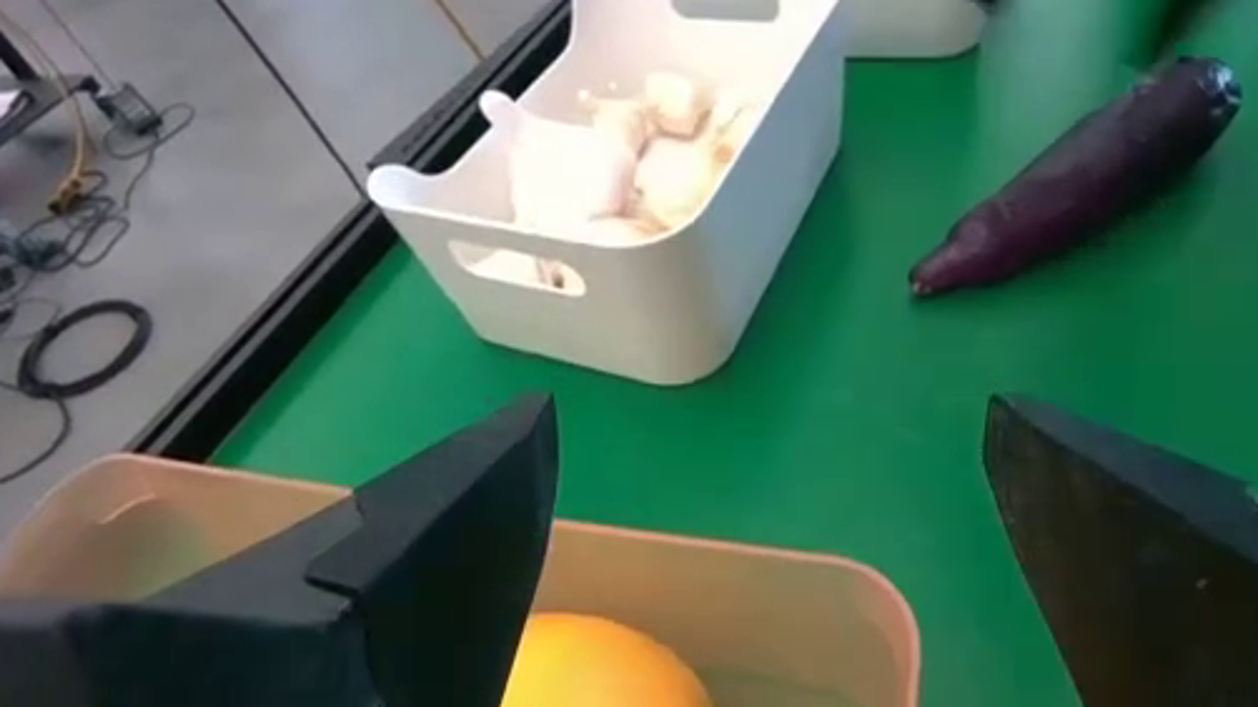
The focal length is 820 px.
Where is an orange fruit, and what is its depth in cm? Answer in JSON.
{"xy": [602, 690], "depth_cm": 19.2}
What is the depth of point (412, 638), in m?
0.066
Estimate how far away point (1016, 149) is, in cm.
37.9
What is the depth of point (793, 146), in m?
0.330
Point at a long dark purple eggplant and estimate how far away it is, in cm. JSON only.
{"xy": [1131, 146], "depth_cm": 31.5}
